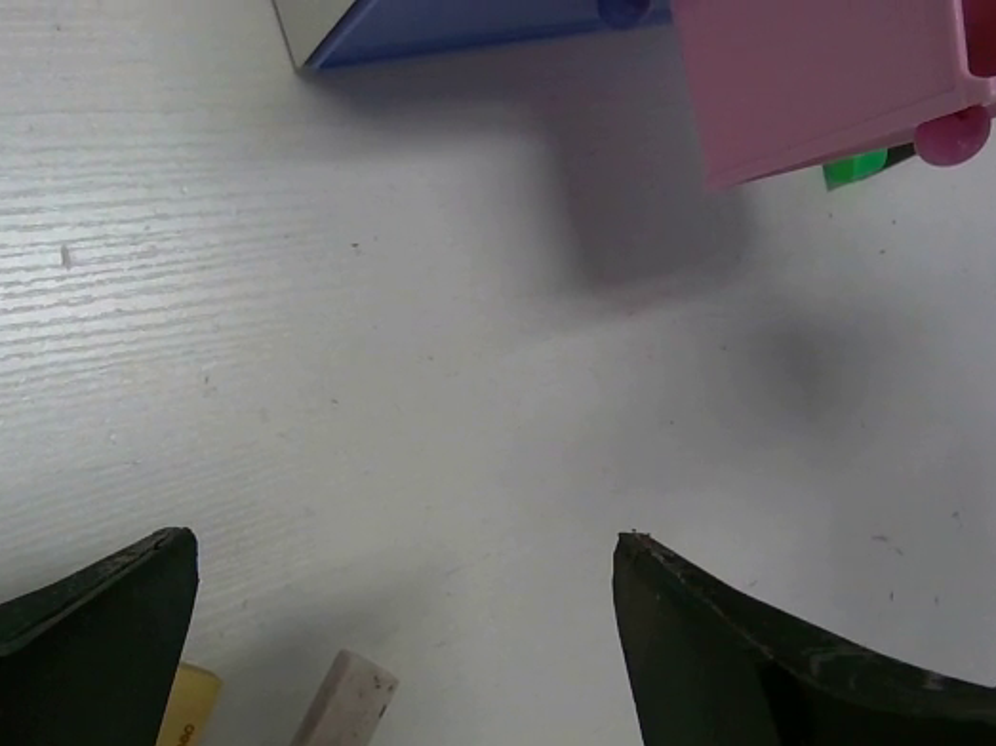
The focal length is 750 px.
distance from fingertips to the grey eraser @ [332, 735]?
Answer: 12.0 cm
distance from fingertips to the tan eraser @ [181, 724]?
Answer: 11.1 cm
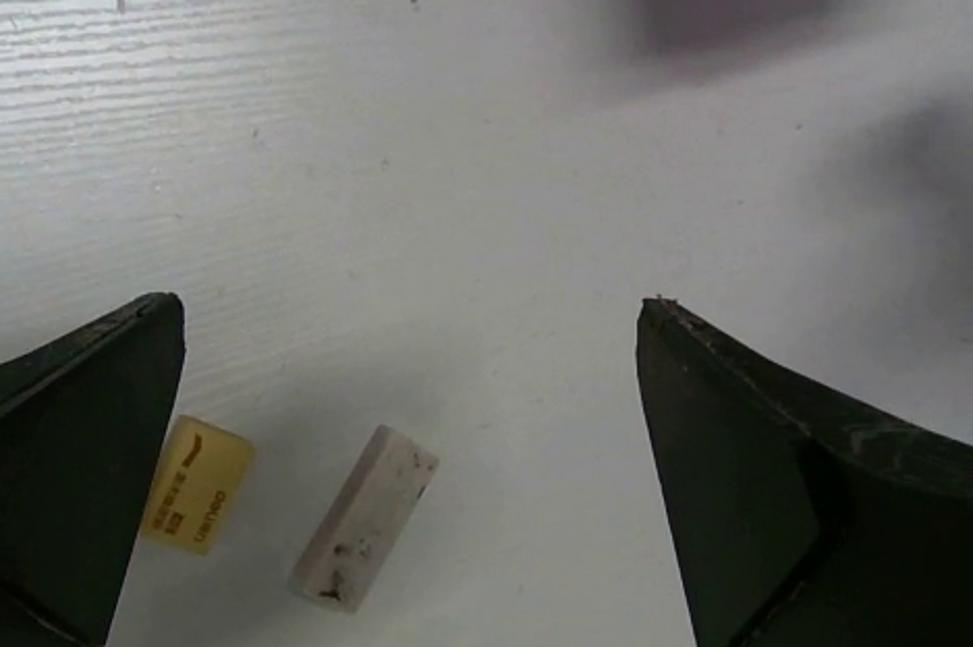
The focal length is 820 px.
distance from fingertips to the grey eraser @ [366, 517]?
Answer: 12.5 cm
distance from fingertips to the tan eraser @ [196, 484]?
Answer: 11.0 cm
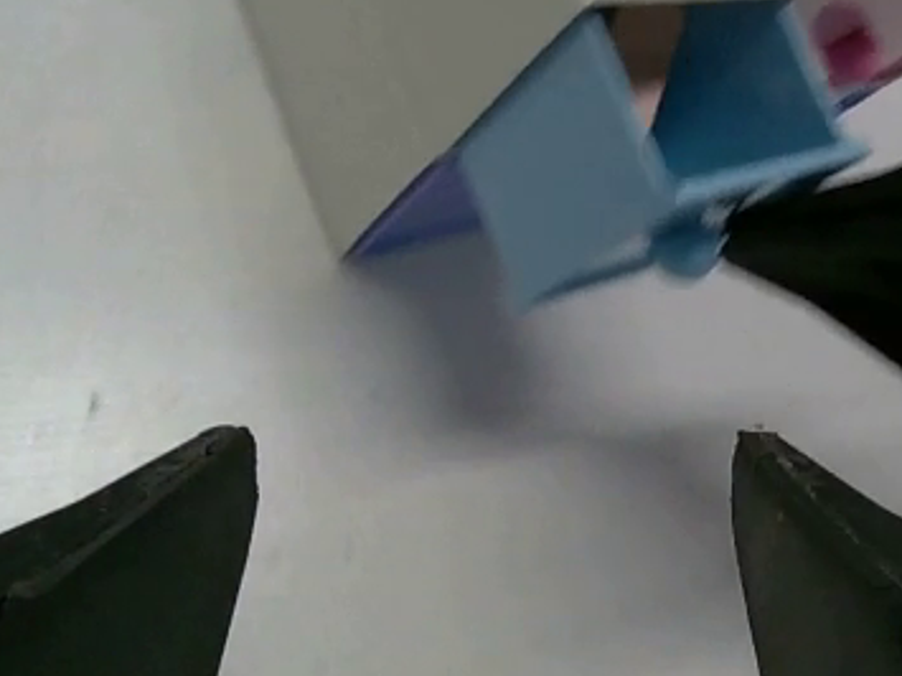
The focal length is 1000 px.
distance from fingertips to the drawer @ [608, 166]?
Answer: 10.9 cm
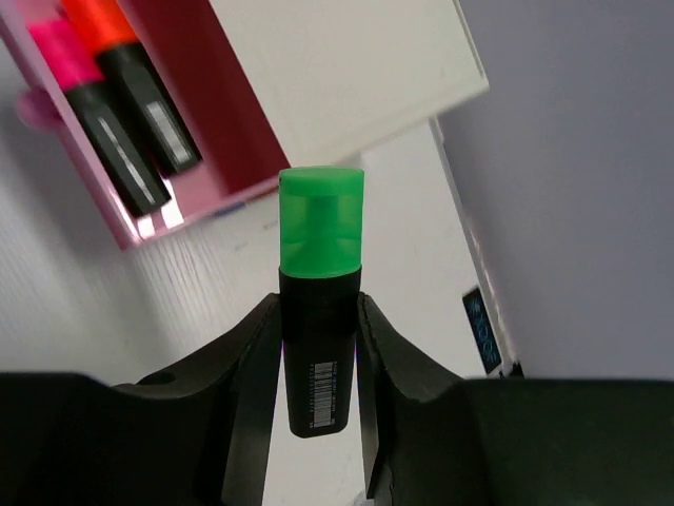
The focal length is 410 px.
distance from fingertips to the green-capped black highlighter @ [320, 242]?
Answer: 3.4 cm
